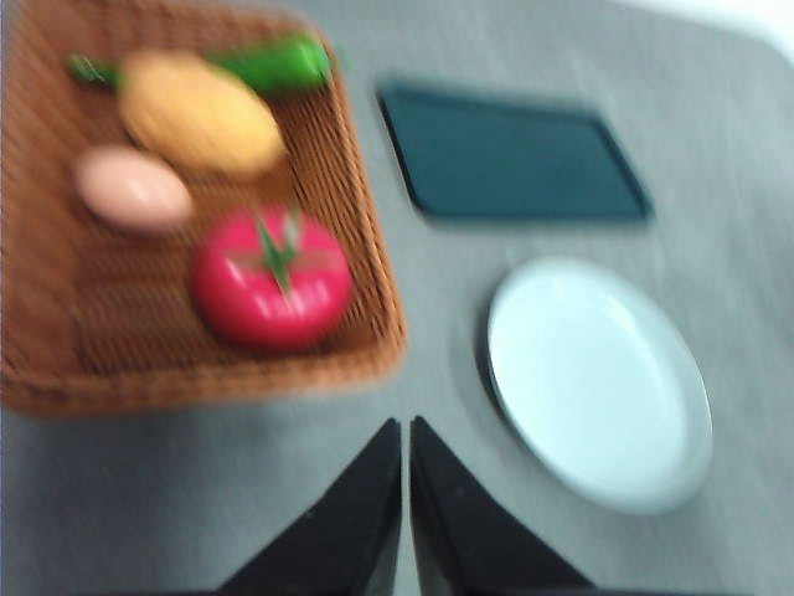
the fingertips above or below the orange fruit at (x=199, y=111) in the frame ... Below.
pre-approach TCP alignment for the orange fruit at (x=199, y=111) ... Left by 0.12 m and up by 0.06 m.
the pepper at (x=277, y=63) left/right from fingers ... Left by 0.09 m.
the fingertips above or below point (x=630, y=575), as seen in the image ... Above.
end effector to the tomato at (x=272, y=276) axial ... 0.16 m.
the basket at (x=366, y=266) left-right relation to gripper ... Left.
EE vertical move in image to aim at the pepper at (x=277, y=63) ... Up.
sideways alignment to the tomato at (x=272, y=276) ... Left by 0.07 m.
